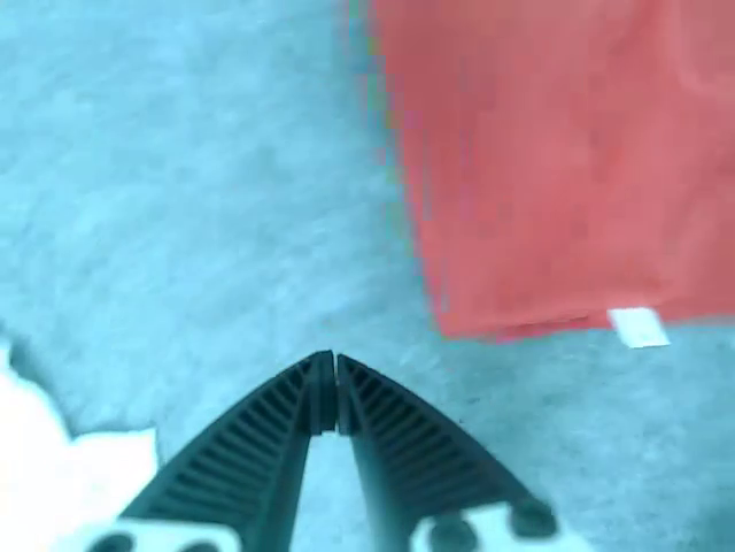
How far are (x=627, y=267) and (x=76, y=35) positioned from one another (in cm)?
27.0

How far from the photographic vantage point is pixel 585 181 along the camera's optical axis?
0.233 meters

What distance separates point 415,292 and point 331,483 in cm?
10.6

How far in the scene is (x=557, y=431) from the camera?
25.3cm

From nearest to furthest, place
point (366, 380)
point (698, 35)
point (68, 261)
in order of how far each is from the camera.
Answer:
point (366, 380), point (698, 35), point (68, 261)

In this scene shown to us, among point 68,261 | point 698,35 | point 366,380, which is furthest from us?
point 68,261

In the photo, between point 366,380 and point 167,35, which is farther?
point 167,35

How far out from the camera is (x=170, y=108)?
0.234m

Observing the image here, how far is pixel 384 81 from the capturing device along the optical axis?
229 millimetres

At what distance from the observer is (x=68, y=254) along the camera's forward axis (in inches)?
9.70

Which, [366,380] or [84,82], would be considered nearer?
[366,380]

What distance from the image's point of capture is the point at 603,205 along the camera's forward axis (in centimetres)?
23.5

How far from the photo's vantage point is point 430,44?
0.741ft

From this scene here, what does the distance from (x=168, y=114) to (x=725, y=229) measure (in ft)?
0.843

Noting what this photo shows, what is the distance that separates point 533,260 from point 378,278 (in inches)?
2.84

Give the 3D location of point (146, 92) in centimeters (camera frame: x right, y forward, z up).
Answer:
(-9.9, 23.4, 8.3)

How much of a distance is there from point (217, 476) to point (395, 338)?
16.5 centimetres

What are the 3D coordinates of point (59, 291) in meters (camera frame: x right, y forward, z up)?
(-0.147, 0.249, -0.007)

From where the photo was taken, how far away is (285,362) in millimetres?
252

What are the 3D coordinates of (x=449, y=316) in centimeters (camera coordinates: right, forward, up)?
(4.0, 24.6, -1.9)

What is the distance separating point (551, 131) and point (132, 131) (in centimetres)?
18.8

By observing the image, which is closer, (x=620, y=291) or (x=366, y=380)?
(x=366, y=380)

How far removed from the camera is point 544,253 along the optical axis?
0.784 feet
